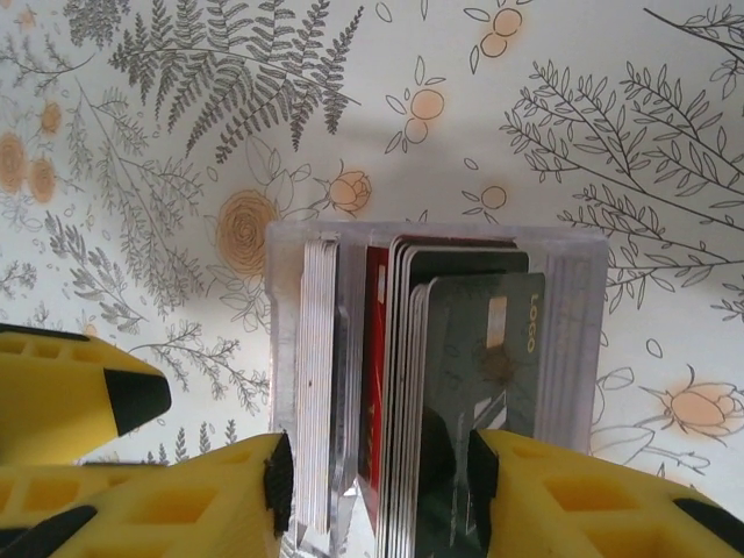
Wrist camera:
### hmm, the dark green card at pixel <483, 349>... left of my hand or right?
Right, no doubt.

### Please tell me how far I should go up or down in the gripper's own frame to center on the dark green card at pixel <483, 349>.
Moving 1.2 cm up aligns it.

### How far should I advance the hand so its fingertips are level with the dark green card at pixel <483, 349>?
Estimated 1.9 cm.

